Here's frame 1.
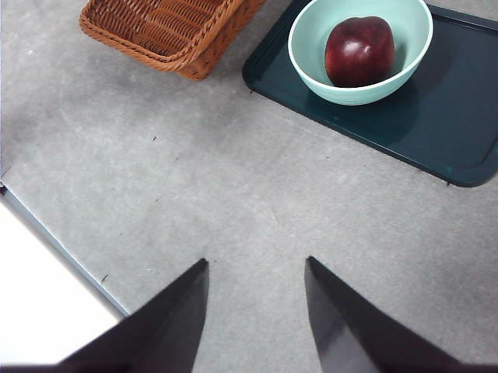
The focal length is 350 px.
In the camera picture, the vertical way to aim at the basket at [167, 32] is up.
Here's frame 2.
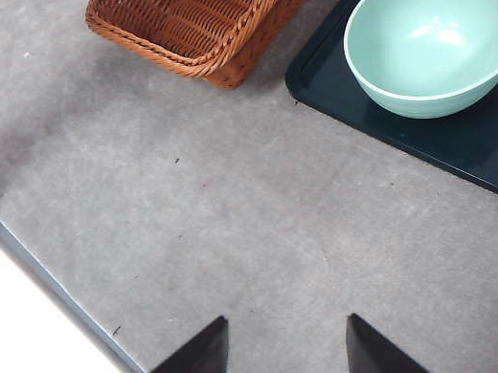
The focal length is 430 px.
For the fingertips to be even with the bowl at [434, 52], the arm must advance 27 cm.
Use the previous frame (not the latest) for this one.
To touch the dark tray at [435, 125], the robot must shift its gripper 16 cm to the right, 1 cm up and 20 cm forward.
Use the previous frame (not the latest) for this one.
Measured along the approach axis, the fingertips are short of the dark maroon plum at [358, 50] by 21 cm.
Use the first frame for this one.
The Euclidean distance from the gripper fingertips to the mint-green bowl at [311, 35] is 28 cm.
